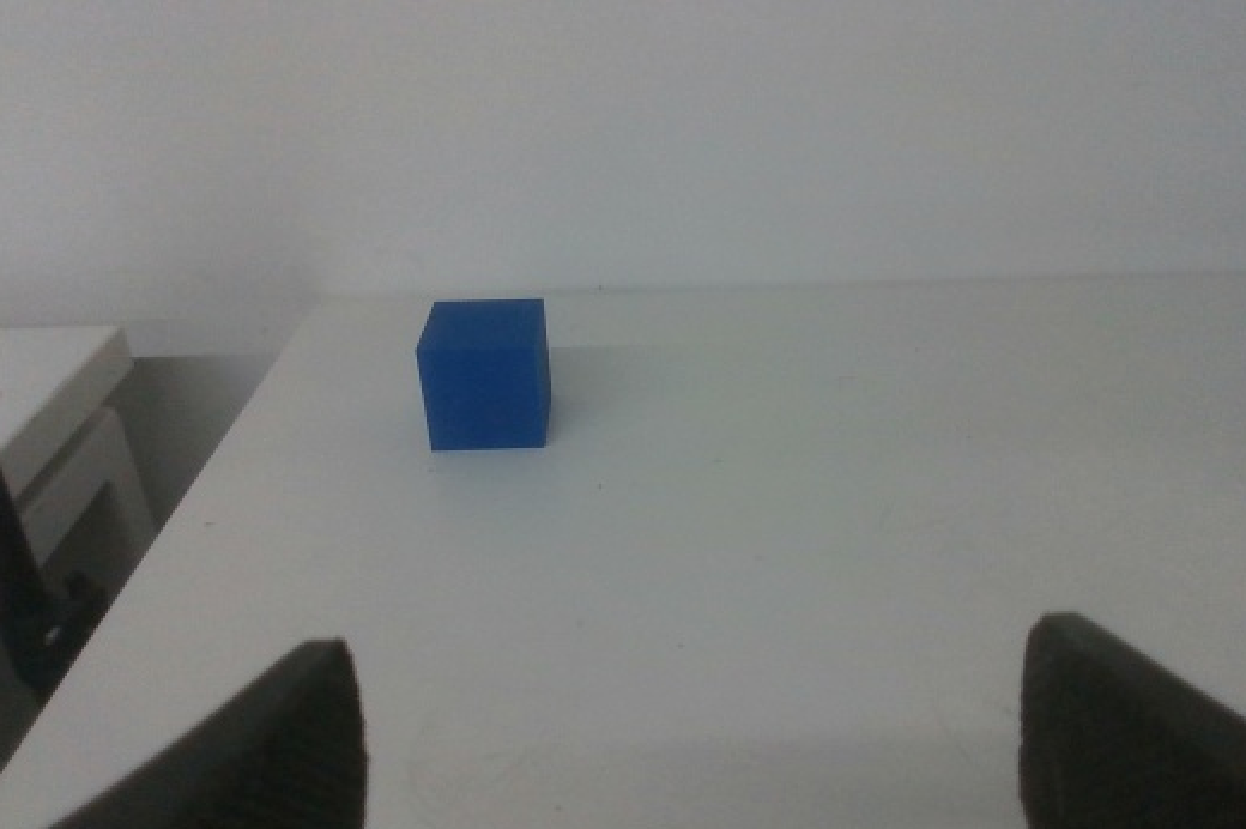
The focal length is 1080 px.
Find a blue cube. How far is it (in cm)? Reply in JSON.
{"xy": [485, 374], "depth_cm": 47.2}
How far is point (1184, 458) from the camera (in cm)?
46.7
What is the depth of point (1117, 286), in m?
0.633
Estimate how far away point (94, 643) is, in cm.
38.6
